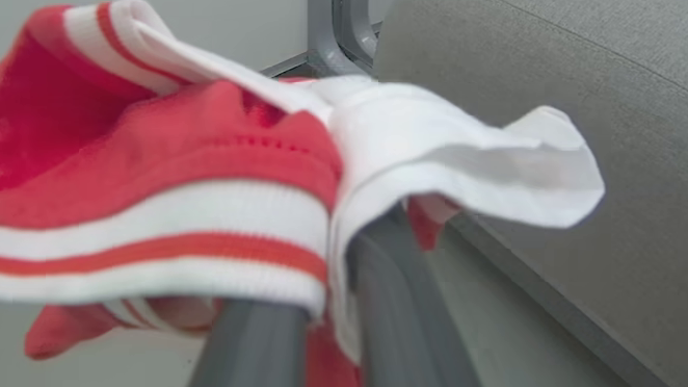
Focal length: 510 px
How much farther the spot at 201,25 is than the spot at 123,53 from the camera: 53.9 cm.
The picture puts the spot at 90,70 at a depth of 10.8 cm.
The spot at 573,93 lies at roughly 38.7 cm from the camera.
The distance from the spot at 90,70 to the spot at 123,53 is 1.0 cm.
